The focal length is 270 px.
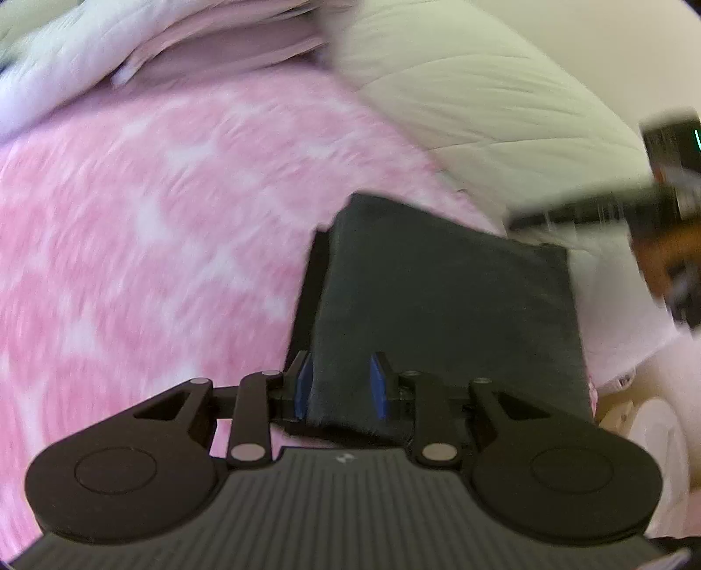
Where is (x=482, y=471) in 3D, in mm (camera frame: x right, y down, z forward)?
(32, 42, 47)

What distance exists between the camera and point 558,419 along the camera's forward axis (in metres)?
0.06

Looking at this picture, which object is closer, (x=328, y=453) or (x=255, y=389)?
(x=328, y=453)

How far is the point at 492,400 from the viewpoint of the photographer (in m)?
0.08

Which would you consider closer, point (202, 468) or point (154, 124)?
point (202, 468)

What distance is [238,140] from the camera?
334mm

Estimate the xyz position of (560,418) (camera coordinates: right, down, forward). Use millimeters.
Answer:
(65, 39, 57)

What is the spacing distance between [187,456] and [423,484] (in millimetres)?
57

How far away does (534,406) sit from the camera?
0.07 m

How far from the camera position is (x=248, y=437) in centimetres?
6.2

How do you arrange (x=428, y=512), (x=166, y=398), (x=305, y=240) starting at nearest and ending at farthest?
(x=428, y=512) → (x=166, y=398) → (x=305, y=240)

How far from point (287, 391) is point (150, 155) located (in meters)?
0.40

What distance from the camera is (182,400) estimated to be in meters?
0.08

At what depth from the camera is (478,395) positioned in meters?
0.08

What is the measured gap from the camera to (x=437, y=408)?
0.08 m

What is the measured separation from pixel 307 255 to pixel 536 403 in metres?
0.24

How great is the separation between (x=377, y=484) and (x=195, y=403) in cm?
6.1
